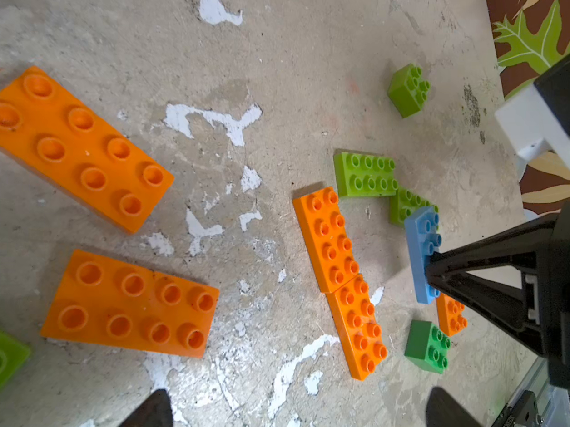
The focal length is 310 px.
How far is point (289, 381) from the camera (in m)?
0.187
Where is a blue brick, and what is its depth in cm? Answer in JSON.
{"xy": [423, 249], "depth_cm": 22.6}
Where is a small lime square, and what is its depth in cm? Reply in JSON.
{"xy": [408, 90], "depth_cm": 28.2}
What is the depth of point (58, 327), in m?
0.114
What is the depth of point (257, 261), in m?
0.182
